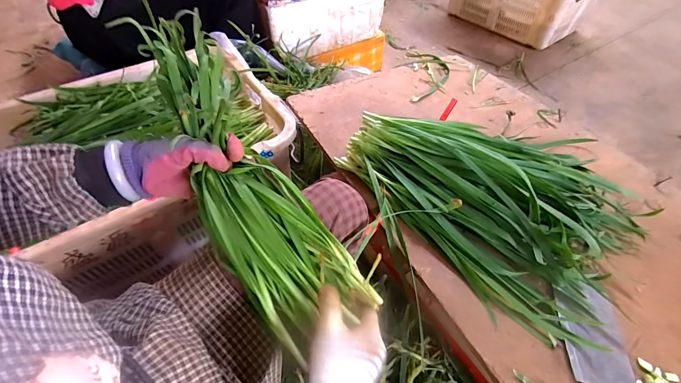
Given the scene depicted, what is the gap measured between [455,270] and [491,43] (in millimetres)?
1608

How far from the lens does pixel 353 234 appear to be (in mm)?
440

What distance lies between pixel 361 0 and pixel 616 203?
3.487 feet

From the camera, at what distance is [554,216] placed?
0.445 m

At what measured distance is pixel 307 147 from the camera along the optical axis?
0.994 metres

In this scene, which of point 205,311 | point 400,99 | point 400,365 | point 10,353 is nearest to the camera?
point 10,353

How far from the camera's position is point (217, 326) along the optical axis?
374 mm

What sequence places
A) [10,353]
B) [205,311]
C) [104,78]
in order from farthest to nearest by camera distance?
[104,78] → [205,311] → [10,353]

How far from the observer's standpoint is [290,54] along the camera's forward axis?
1120 mm

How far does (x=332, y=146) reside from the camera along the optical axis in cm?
61.9

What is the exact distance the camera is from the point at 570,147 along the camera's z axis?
0.628 meters

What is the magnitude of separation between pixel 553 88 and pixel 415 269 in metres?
1.448

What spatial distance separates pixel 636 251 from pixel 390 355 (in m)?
0.419

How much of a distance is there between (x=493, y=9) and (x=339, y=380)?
192.6cm

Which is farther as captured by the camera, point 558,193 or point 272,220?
point 558,193

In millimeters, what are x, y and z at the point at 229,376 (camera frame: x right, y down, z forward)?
(-124, 207, 354)

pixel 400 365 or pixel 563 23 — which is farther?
pixel 563 23

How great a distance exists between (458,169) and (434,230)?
109 mm

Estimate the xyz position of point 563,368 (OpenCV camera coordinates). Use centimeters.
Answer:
(26.5, 21.0, 37.5)

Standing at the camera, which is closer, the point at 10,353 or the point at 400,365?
the point at 10,353

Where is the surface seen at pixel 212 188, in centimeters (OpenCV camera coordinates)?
(-15.2, -0.4, 37.5)

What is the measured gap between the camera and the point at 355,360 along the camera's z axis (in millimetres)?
299

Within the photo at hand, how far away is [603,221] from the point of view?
0.494m
